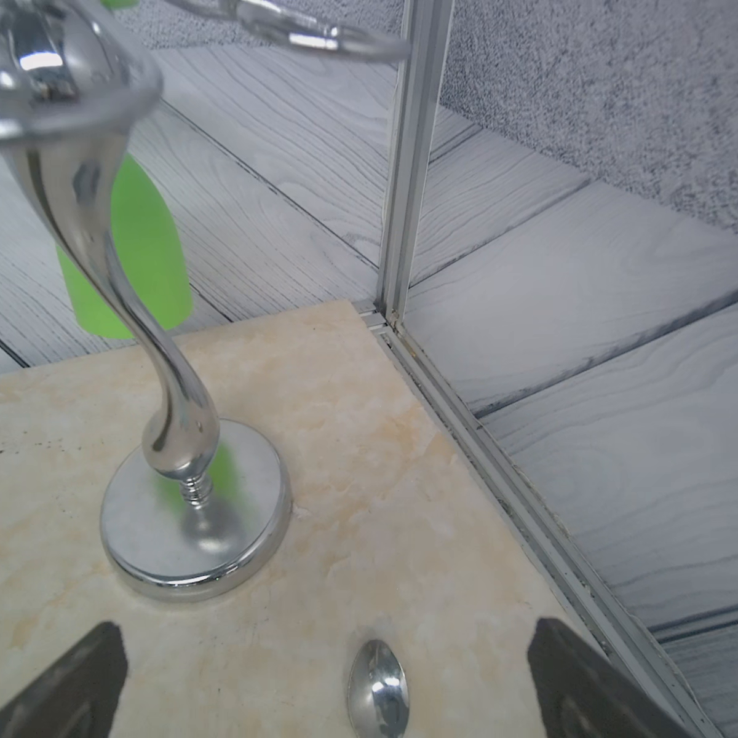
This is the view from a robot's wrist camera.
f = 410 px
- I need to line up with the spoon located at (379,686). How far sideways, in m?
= 0.028 right
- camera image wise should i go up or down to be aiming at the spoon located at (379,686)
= down
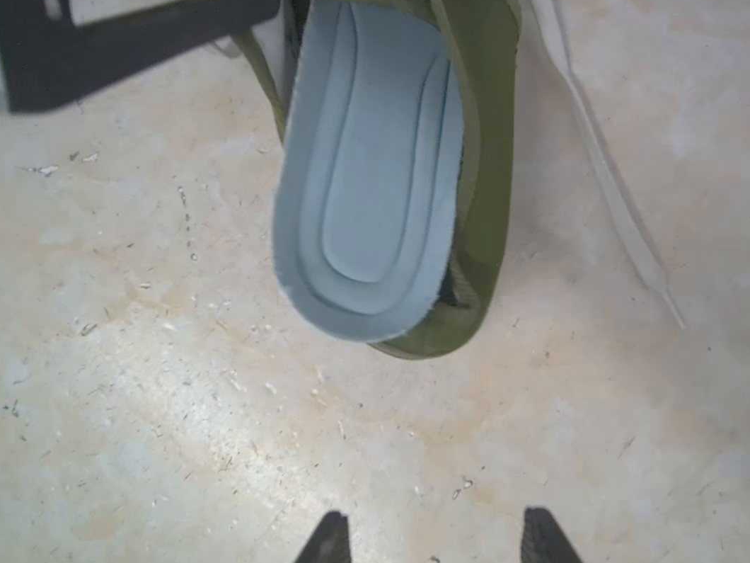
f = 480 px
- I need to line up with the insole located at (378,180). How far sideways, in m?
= 0.023 left
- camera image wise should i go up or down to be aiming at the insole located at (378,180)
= up
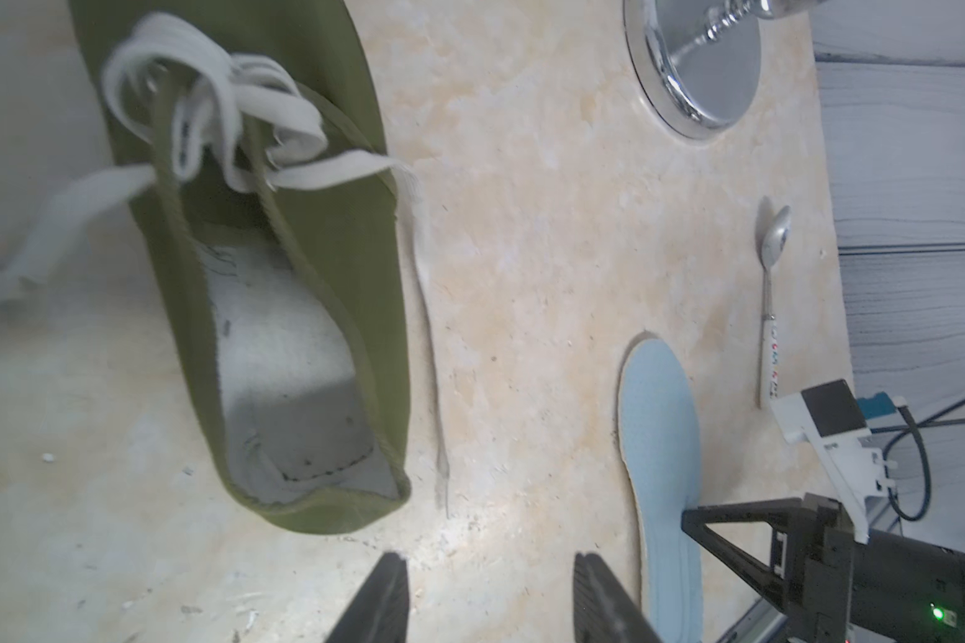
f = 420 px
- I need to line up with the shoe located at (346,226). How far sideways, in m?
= 0.051 left
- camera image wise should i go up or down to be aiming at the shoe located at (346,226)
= up
